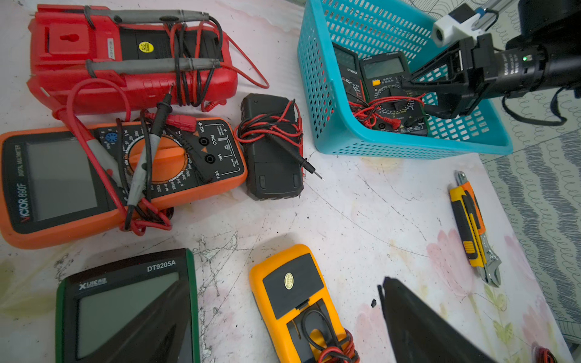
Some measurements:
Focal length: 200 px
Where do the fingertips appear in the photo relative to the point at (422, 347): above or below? In the photo, the fingertips are above the point at (422, 347).
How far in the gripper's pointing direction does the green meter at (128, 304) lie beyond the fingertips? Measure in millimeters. About 33 millimeters along the axis.
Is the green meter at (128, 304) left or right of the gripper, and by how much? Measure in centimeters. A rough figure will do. 12 centimeters left to line up with the green meter at (128, 304).
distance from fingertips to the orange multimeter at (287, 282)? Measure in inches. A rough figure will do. About 4 inches.
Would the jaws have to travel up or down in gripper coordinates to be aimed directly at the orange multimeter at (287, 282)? To aim directly at the orange multimeter at (287, 282), the end effector must shift, in its own frame, down.
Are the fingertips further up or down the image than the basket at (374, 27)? In the image, the fingertips appear further down.
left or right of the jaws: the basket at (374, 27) It's right for the basket at (374, 27).
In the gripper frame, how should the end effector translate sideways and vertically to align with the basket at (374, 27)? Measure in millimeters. The alignment correction needed for the basket at (374, 27) in the tool frame is 158 millimeters right and 147 millimeters up.
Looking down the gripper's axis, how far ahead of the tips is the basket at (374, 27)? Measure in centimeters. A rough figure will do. 38 centimeters forward.
